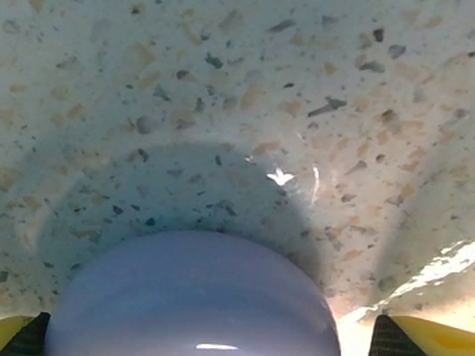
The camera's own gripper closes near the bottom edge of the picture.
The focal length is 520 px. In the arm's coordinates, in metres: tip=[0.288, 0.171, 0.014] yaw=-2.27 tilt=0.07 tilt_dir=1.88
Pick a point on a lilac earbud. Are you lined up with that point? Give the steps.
Lilac earbud: pixel (194, 350)
Where the gripper would land: (211, 343)
Offset right in the picture ≈ -0.002 m
Offset up in the picture ≈ 0.014 m
Picture right, in the arm's axes = (cos(yaw), sin(yaw)) = (cos(-2.27), sin(-2.27)) = (-0.644, -0.765)
Picture up, in the arm's axes = (-sin(yaw), cos(yaw)) = (0.765, -0.644)
Move = offset right × picture right + offset up × picture up = -0.002 × (-0.644, -0.765) + 0.014 × (0.765, -0.644) = (0.012, -0.007) m
New position = tip + move = (0.288, 0.171) + (0.012, -0.007) = (0.300, 0.164) m
Distance to move = √(0.012² + (-0.007)²) = 0.014 m
Lined up (within 0.02 m)? 0.014 < 0.02, so yes
